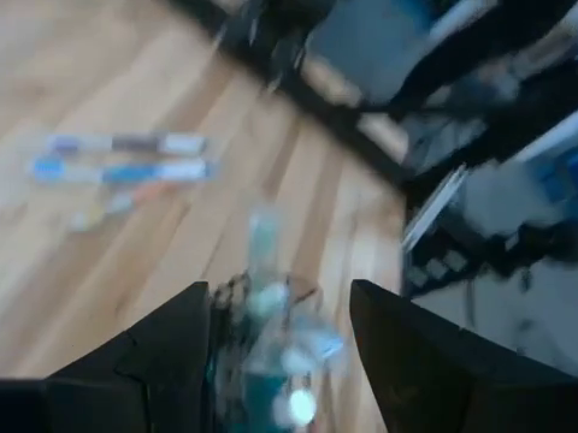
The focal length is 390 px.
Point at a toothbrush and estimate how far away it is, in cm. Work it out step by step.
Position in the image: (181, 144)
Edge pixels: (47, 144), (206, 144)
Size in the image = 206 - 47 = 159 px
Real size ~ 17.2 cm
Distance from the camera = focal length * real size / size in the image = 390 * 17.2 / 159 = 42.2 cm
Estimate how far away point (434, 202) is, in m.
0.63
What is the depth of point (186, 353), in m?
0.08
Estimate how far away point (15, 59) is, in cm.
38.0
